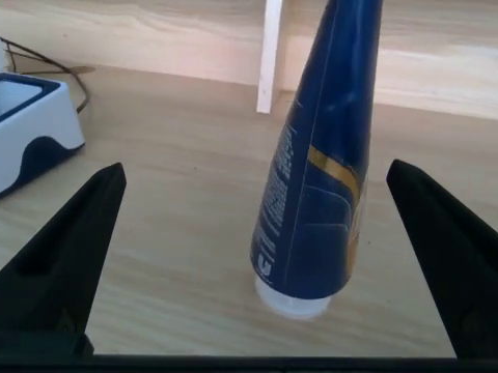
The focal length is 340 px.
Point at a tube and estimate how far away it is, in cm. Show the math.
Pixel: (312, 197)
Endpoints: (276, 148), (368, 162)
Apparent size = √((368 - 276)² + (162 - 148)²) = 93 px
Real size ≈ 3.6 cm
Depth = focal length × real size / apparent size = 340 × 3.6 / 93 = 13.2 cm
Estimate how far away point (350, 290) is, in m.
0.221
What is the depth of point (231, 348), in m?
0.187
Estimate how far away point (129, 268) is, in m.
0.230
